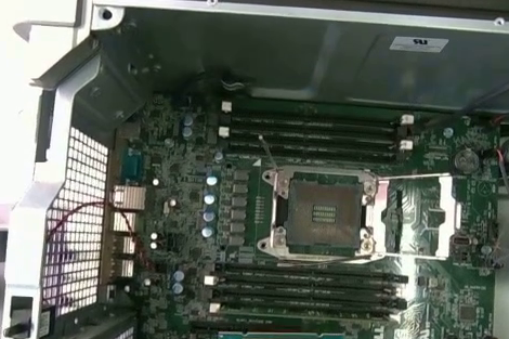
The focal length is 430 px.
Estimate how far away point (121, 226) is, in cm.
31.7
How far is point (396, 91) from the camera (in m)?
0.321
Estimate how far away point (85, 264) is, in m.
0.282
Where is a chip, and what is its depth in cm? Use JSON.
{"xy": [325, 211], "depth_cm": 34.5}
